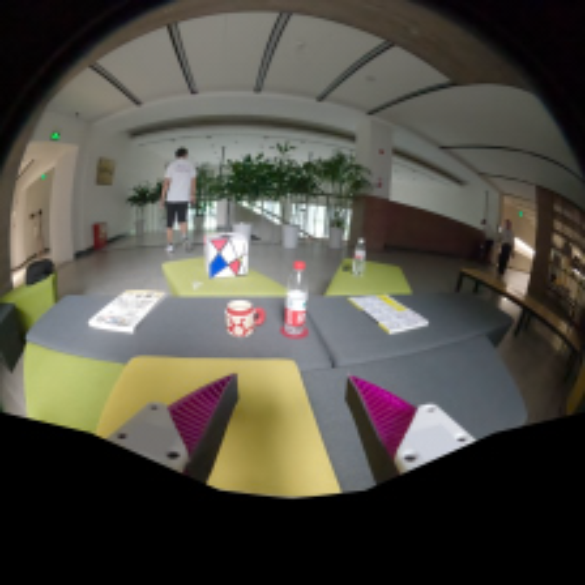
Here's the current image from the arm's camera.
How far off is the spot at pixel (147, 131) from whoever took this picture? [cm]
390.0 centimeters

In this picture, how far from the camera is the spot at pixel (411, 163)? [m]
5.587 meters

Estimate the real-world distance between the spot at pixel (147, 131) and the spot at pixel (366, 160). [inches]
221.6 inches

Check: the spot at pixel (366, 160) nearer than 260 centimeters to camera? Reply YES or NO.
NO

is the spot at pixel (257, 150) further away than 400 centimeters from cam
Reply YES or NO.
YES

